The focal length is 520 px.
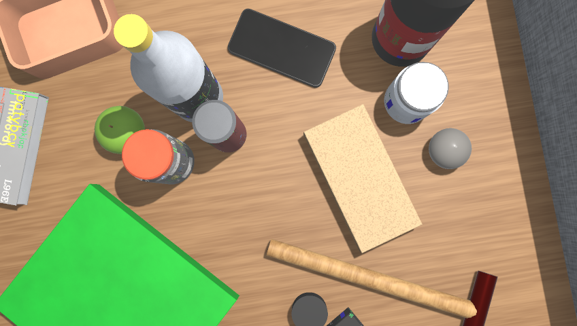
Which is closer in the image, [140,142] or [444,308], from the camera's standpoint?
[140,142]

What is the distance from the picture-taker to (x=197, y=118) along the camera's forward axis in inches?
24.41

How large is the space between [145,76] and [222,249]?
11.82 inches

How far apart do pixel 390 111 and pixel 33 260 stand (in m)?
0.53

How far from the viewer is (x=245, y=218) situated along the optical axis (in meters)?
0.74

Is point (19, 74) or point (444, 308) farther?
point (19, 74)

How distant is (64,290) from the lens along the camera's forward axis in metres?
0.71

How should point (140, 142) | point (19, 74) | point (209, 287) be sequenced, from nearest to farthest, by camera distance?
point (140, 142) < point (209, 287) < point (19, 74)

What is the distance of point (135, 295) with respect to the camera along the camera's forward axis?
0.70 meters

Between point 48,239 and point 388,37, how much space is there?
1.747ft

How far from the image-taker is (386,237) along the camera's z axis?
702 mm

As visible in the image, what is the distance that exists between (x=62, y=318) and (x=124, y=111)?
0.966ft

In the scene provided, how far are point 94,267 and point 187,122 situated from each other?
0.24m

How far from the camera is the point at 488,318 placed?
72.8cm

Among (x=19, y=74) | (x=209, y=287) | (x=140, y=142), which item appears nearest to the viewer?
(x=140, y=142)

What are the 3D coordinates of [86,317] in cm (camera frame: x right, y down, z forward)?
(-27.4, 21.0, 70.3)

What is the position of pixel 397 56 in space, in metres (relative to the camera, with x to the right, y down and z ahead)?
(0.148, -0.147, 0.710)

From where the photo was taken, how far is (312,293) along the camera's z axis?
72.6cm

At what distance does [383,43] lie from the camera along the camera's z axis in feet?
2.31

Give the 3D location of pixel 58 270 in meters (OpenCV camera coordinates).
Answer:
(-0.314, 0.147, 0.708)

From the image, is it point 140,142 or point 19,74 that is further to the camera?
point 19,74

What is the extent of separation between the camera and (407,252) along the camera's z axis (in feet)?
2.42

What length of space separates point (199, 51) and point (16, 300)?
0.43 metres
